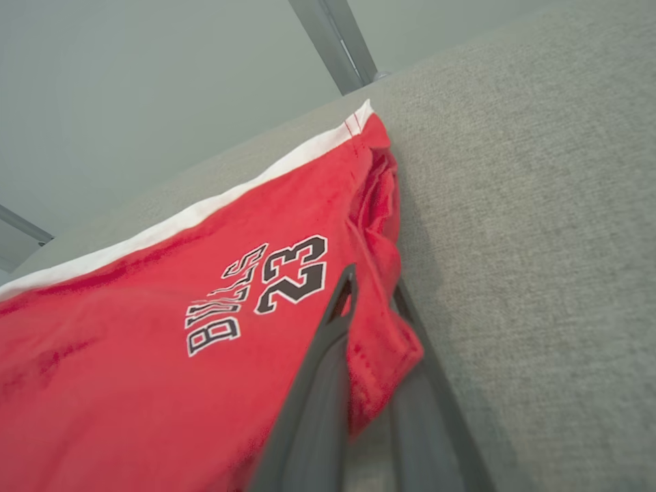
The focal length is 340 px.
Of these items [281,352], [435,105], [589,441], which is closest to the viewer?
[589,441]

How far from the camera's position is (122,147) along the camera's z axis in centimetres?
73.4

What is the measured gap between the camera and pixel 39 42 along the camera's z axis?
57.2 cm

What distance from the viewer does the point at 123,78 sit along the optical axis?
1.990 ft

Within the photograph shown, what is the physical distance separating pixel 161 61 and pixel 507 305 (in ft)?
2.163

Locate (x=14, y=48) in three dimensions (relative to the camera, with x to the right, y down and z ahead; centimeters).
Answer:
(-53.2, -33.5, 58.8)

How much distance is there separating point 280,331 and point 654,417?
0.347 feet

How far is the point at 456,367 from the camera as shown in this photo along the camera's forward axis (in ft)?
0.326

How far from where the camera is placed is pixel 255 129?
2.137 ft

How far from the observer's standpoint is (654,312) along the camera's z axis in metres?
0.080

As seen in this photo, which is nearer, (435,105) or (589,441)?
(589,441)

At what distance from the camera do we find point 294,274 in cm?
13.6

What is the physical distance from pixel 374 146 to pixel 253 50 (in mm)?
479

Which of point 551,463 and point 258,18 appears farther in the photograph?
point 258,18

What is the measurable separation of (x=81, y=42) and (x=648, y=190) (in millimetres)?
754

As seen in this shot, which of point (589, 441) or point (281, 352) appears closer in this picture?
point (589, 441)

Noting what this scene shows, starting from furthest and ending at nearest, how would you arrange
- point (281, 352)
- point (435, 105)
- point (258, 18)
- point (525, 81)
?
point (258, 18), point (435, 105), point (525, 81), point (281, 352)

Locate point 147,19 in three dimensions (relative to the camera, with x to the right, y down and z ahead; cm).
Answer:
(-27.1, -34.2, 52.2)

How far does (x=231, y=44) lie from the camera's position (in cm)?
53.3

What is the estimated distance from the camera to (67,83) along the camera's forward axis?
0.629 m

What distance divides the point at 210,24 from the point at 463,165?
1.735 feet

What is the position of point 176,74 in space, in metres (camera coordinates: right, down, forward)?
(-0.253, -0.289, 0.586)

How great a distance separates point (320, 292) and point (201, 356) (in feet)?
0.174
